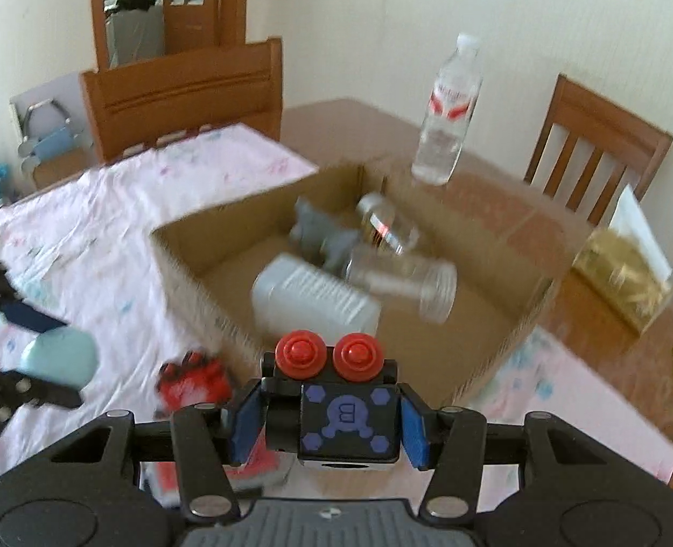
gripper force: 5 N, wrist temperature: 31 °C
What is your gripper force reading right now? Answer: 5 N
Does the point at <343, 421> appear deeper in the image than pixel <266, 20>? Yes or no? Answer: no
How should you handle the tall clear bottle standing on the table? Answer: I should grip it gently around the middle and keep it upright so that it doesn't get crushed or tip over.
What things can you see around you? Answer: I can see a black toy with red round parts in my gripper, an open box holding bottles and a grey object, a blurry red and black object, a water bottle, a gold packet of tissues, a table with a patterned cloth, and wooden chairs.
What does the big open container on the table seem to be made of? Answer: It seems to be made of brown cardboard.
